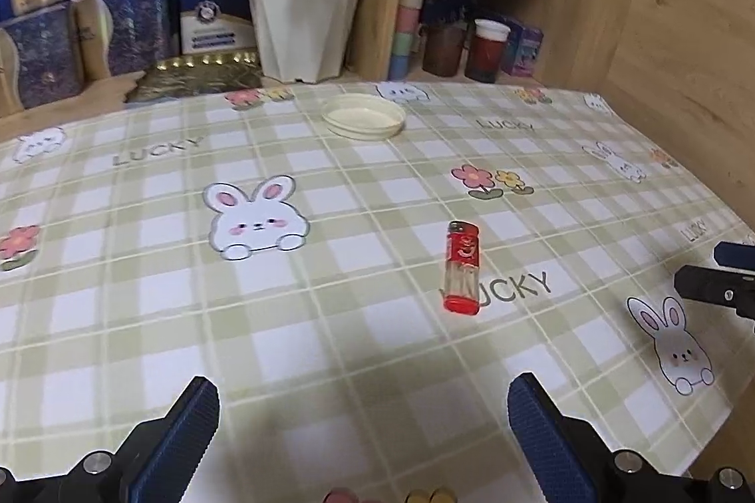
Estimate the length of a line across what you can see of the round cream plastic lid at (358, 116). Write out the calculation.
True size ≈ 9.0 cm
Edge pixels: (323, 114), (405, 119)
Size in pixels = sqrt((405 - 323)^2 + (119 - 114)^2) = 82 px
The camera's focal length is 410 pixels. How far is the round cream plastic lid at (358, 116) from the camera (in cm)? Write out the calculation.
Depth = focal length * true size / size in pixels = 410 * 9.0 / 82 = 45.0 cm
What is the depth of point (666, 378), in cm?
22.5
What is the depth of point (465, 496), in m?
0.170
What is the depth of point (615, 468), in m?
0.065
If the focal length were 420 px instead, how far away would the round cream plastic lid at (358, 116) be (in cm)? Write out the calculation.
Depth = focal length * true size / size in pixels = 420 * 9.0 / 82 = 46.1 cm
